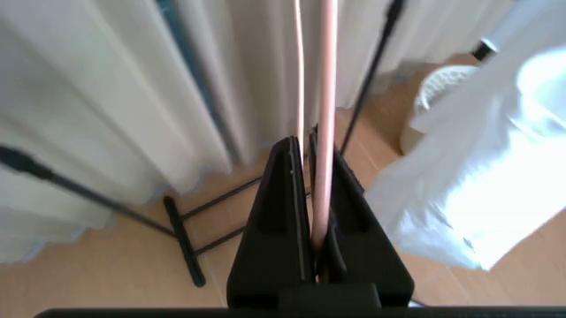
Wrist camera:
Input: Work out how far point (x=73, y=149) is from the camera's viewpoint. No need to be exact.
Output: 0.8 m
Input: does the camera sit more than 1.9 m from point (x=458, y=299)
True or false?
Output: false
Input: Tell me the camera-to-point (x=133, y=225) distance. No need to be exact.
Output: 1.2 m
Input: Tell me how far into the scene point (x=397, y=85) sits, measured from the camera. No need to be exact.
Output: 1.5 m
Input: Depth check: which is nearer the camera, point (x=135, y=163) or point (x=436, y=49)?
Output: point (x=135, y=163)
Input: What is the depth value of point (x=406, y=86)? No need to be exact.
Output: 1.5 m
